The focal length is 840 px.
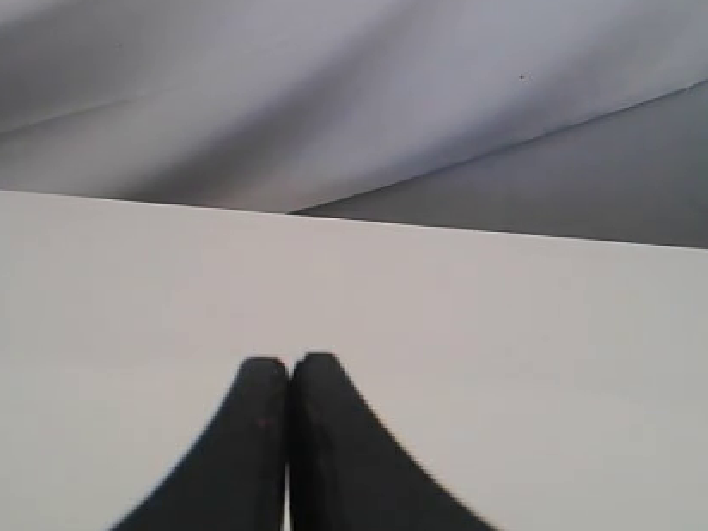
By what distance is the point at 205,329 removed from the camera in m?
0.540

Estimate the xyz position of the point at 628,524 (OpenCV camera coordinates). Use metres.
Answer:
(0.126, 0.120, 0.415)

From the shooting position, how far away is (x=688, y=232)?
0.959 metres

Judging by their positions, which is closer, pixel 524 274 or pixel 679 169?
pixel 524 274

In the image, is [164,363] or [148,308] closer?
[164,363]

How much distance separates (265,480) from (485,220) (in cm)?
89.9

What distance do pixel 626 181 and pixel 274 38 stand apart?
15.94 inches

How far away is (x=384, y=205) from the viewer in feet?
3.150

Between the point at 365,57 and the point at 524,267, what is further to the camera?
the point at 365,57

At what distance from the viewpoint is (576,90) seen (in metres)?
0.885

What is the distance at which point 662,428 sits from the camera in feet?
1.591

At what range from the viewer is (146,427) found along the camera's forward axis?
44.8cm

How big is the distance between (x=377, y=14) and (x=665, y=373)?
479 millimetres

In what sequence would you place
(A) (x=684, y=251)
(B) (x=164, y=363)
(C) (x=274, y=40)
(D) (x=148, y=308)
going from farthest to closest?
(C) (x=274, y=40)
(A) (x=684, y=251)
(D) (x=148, y=308)
(B) (x=164, y=363)

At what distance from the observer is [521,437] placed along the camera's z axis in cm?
46.6

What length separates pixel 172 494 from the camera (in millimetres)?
79

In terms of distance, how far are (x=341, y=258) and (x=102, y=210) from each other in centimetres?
21.1

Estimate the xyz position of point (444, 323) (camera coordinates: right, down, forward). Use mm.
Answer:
(59, 38, 569)

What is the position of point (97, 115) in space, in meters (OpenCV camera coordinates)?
(-0.285, -0.166, 0.913)

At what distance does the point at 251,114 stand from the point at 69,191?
24.2 cm

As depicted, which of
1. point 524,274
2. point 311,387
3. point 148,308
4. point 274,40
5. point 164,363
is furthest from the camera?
point 274,40

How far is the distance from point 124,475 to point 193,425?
50 millimetres

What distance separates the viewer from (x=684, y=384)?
0.525 meters
